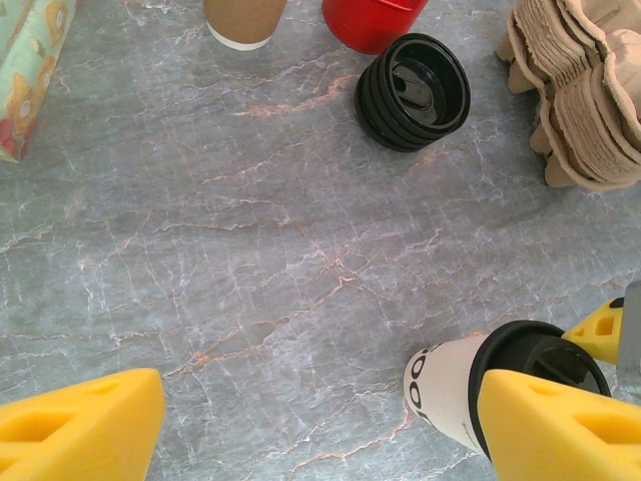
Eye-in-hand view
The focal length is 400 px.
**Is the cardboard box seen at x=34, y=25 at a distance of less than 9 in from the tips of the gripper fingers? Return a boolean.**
false

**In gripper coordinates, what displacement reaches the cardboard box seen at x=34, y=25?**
left: 7.6 in, up: 3.5 in and forward: 8.9 in

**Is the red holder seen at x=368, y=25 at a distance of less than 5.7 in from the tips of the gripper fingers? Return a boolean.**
false

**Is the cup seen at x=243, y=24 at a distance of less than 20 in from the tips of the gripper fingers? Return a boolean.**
true

